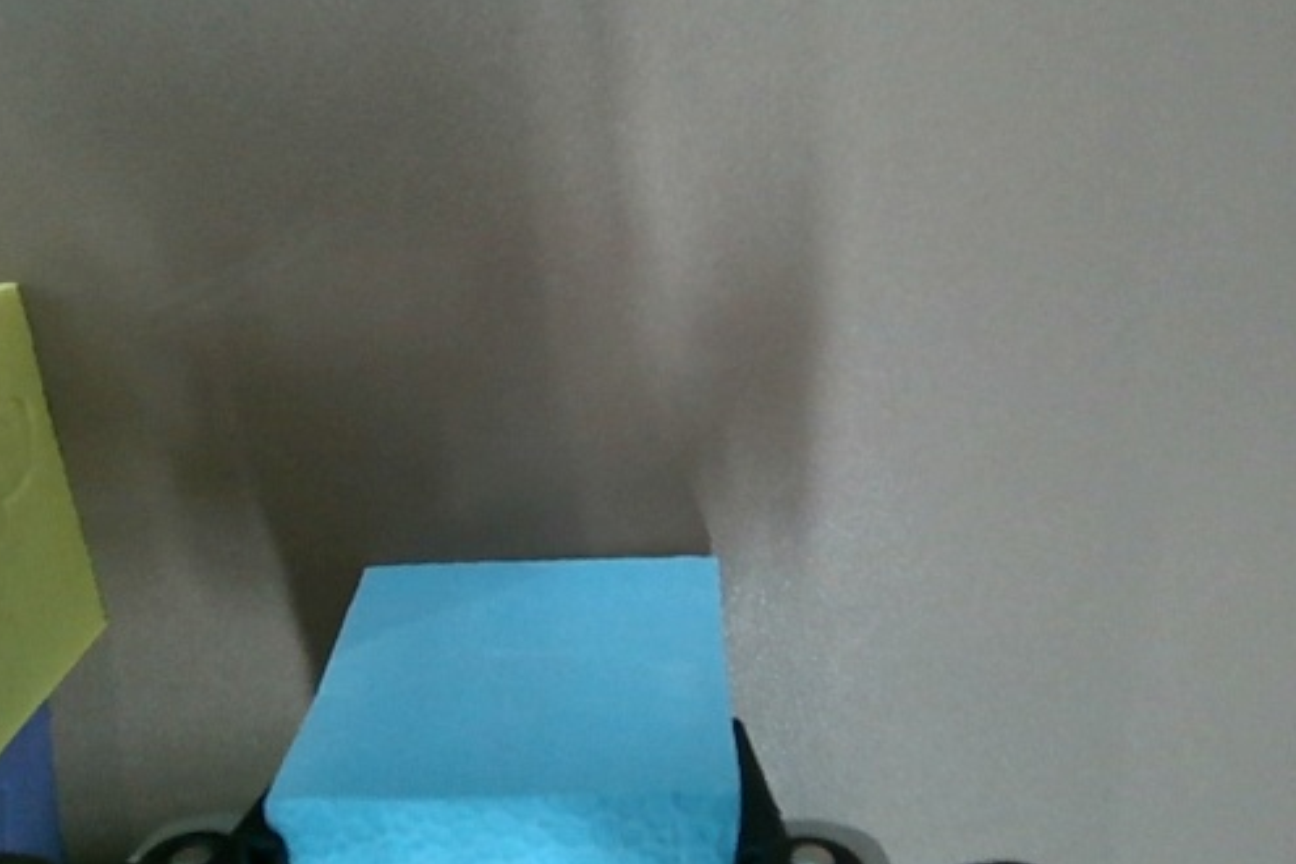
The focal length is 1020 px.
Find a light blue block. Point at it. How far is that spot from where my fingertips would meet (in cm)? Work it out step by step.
Where the fingertips would meet: pixel (531, 803), depth ~ 16.4 cm
Light blue block: pixel (501, 807), depth ~ 12.4 cm
Ahead = object depth - fingertip depth = 12.4 - 16.4 = -4.0 cm
Right of the fingertips ~ -0.1 cm
Down from the fingertips ~ -1.5 cm
Distance = sqrt(ahead**2 + right**2 + down**2) = sqrt((-4.0)**2 + (-0.1)**2 + (-1.5)**2) = 4.3 cm
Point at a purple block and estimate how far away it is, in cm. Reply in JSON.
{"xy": [6, 815], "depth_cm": 16.2}
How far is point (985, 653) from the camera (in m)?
0.177
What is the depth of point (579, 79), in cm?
14.7
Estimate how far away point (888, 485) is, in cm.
16.7
